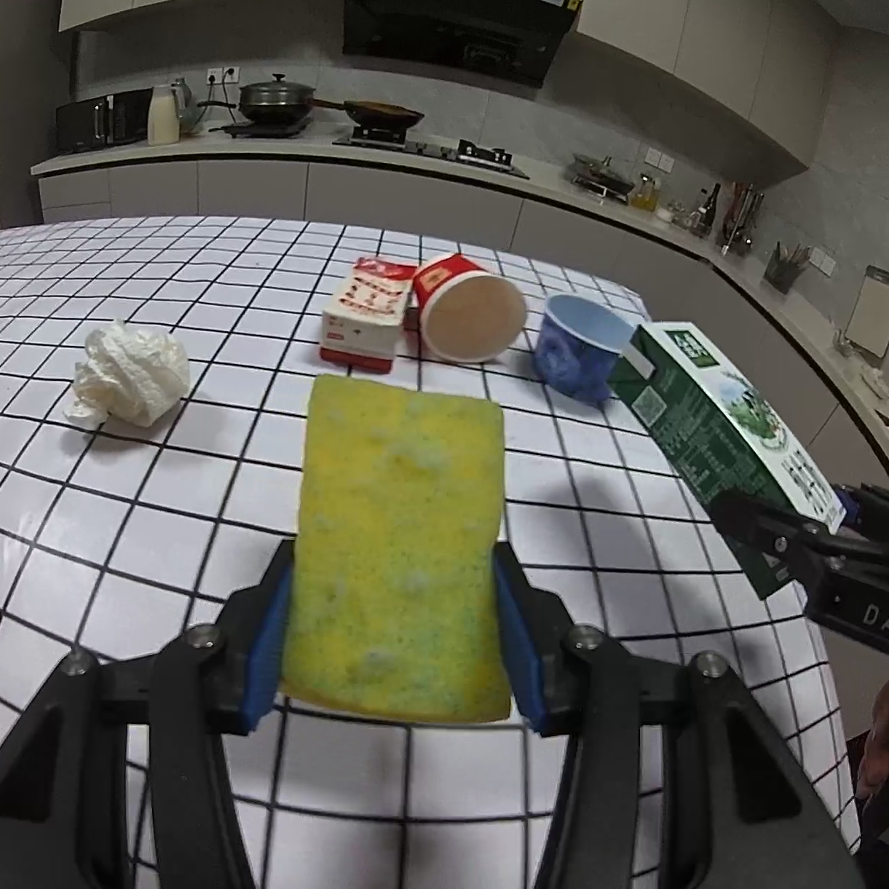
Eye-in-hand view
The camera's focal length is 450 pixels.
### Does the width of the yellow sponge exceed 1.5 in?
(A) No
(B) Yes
(B) Yes

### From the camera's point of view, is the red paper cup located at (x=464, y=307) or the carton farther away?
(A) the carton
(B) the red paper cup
(B) the red paper cup

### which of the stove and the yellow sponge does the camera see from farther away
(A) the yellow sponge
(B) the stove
(B) the stove

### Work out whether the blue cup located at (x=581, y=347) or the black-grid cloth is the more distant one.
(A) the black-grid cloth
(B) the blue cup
(B) the blue cup

